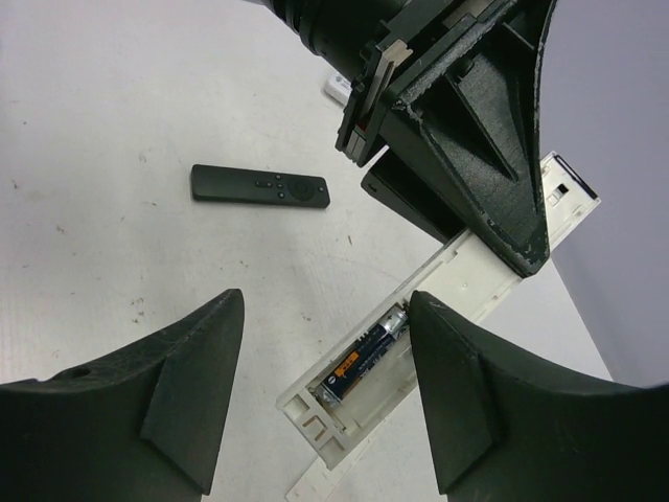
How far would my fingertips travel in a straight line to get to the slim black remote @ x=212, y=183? Approx. 29.9 cm.
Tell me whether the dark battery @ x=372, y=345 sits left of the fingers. No.
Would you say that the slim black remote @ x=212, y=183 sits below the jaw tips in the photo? No.
